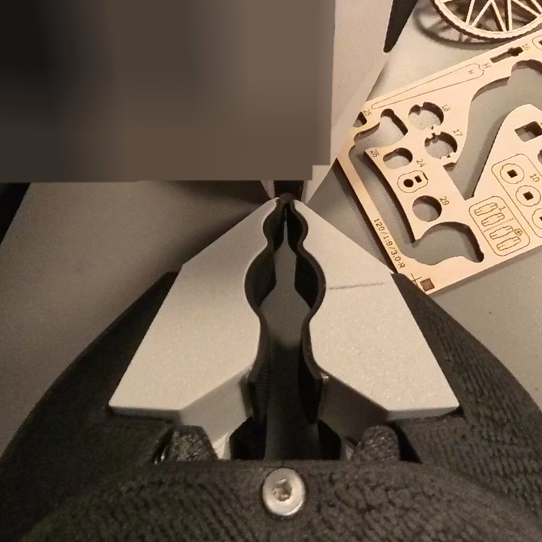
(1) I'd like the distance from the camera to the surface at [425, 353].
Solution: 75 mm
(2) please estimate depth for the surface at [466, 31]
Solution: 159 mm
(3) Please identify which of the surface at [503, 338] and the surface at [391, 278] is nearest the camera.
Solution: the surface at [391, 278]
